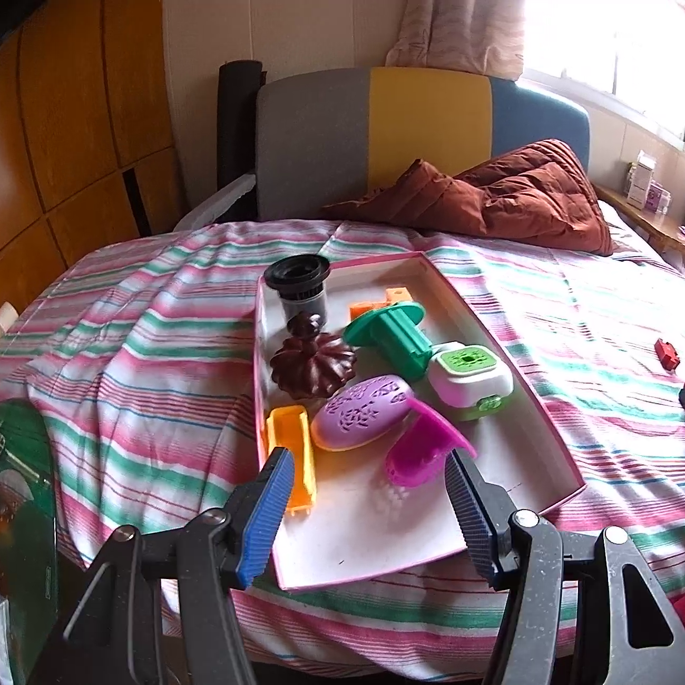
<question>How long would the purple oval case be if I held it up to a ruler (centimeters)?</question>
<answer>In the real world, the longest dimension of the purple oval case is about 7.3 cm.</answer>
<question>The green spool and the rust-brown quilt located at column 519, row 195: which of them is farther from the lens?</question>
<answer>For the green spool versus the rust-brown quilt, the deeper object is the rust-brown quilt.</answer>
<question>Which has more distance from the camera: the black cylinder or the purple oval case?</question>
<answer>As for the purple oval case and the black cylinder, the farther away is the black cylinder.</answer>
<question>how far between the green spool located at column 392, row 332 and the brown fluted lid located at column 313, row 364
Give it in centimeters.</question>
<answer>The green spool and the brown fluted lid sit about 6.6 cm from each other.</answer>
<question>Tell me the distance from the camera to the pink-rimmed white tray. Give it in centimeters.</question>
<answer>The camera is separated from the pink-rimmed white tray by 17.5 cm.</answer>
